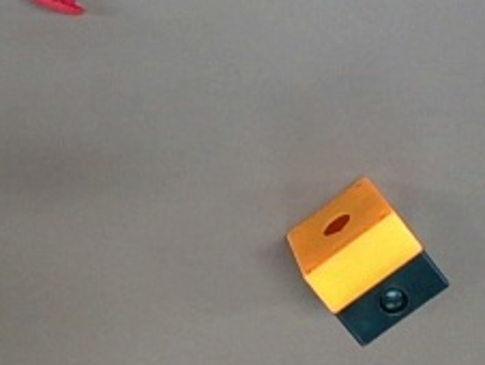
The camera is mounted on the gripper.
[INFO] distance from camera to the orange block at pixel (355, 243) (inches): 21
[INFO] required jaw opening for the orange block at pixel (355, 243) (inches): 3
